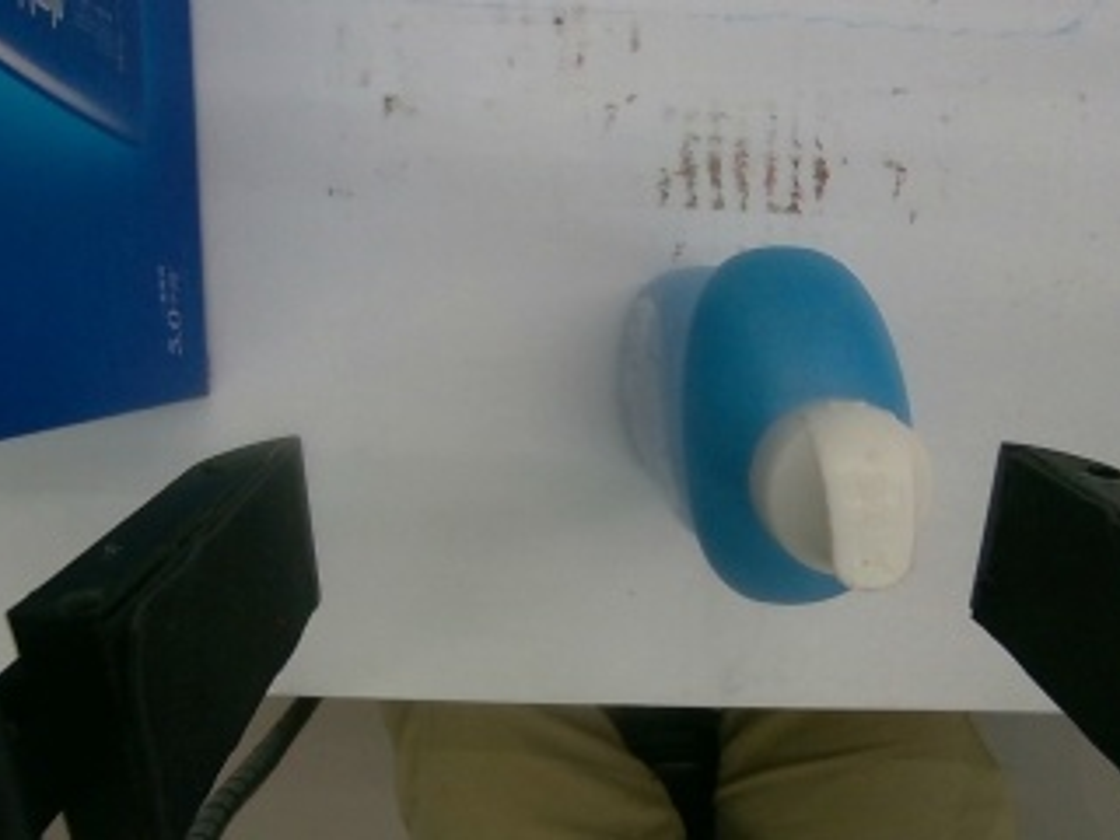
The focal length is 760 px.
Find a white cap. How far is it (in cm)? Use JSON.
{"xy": [841, 474], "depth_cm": 13.6}
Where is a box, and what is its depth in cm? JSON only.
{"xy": [12, 250], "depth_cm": 19.8}
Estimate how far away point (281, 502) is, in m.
0.090
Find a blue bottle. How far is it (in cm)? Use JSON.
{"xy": [782, 449], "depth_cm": 14.4}
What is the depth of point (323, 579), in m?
0.335
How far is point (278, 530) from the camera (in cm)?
8.8
